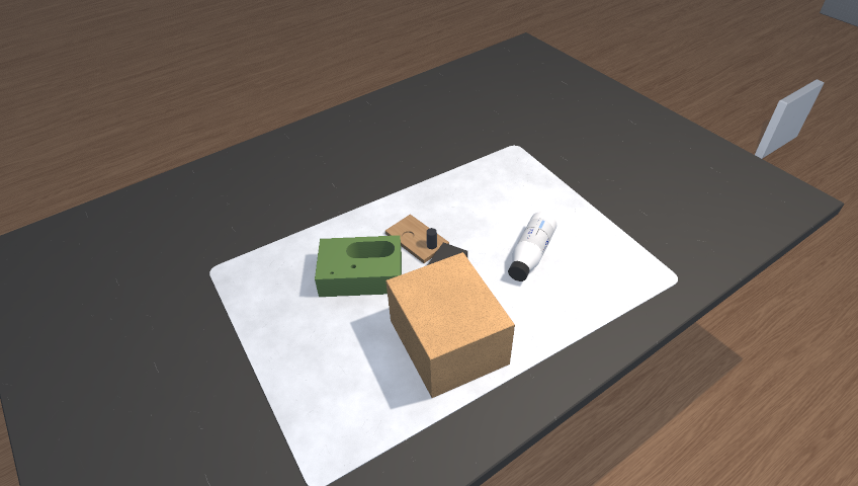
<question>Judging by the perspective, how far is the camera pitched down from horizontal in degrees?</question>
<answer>approx. 45°</answer>
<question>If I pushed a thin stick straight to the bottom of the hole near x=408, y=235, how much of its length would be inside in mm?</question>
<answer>approx. 3 millimetres</answer>
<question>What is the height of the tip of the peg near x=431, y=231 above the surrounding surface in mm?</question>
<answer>approx. 31 millimetres</answer>
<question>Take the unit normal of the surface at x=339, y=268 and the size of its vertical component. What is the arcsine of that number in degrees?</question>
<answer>approx. 89°</answer>
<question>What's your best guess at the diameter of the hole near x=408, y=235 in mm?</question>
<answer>approx. 21 millimetres</answer>
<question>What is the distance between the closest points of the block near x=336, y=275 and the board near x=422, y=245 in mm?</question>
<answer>approx. 10 millimetres</answer>
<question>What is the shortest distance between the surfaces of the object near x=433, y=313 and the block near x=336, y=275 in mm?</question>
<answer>approx. 40 millimetres</answer>
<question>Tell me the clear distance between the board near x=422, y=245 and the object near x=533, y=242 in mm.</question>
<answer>approx. 106 millimetres</answer>
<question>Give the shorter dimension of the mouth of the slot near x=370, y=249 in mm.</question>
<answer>approx. 35 millimetres</answer>
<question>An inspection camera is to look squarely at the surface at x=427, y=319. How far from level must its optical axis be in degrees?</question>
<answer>approx. 90°</answer>
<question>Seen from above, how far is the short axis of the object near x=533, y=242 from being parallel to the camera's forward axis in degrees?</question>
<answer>approx. 64°</answer>
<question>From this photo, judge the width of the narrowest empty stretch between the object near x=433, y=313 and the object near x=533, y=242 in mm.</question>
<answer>approx. 73 millimetres</answer>
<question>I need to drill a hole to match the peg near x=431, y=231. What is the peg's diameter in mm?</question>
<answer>approx. 17 millimetres</answer>
